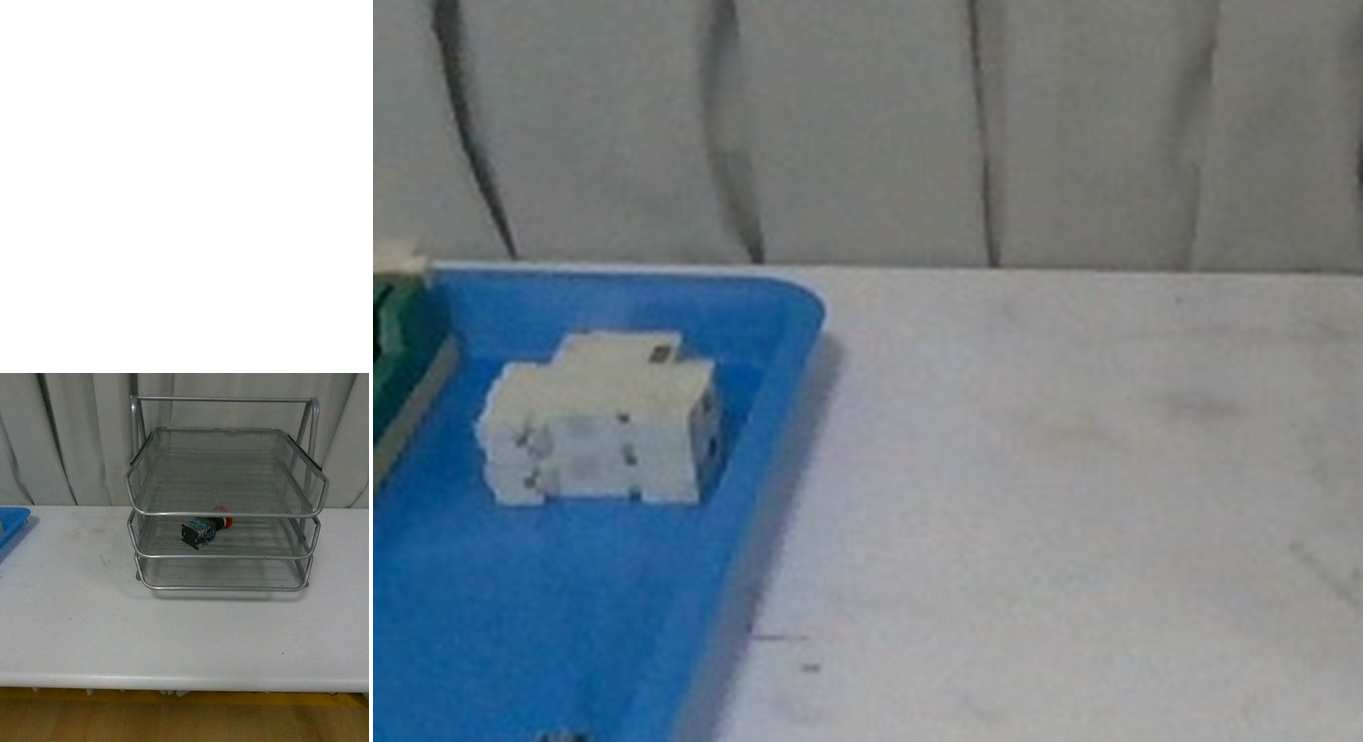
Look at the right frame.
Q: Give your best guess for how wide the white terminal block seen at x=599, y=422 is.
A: About 0.084 metres.
